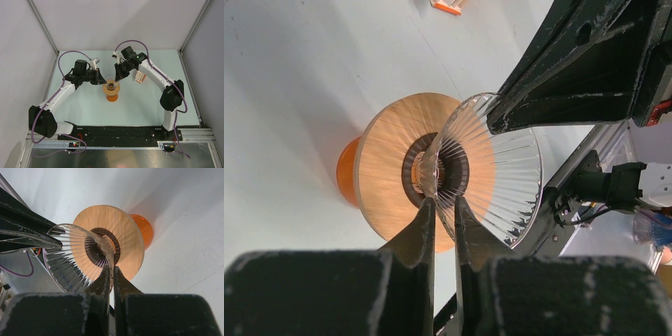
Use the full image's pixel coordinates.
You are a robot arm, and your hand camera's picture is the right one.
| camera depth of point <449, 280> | 39 cm |
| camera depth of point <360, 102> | 31 cm |
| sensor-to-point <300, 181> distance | 27 cm |
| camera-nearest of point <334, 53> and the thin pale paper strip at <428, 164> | the thin pale paper strip at <428, 164> |
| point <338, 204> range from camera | 30 cm |
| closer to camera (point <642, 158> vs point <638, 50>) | point <638, 50> |
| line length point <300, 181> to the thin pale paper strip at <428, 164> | 17 cm |
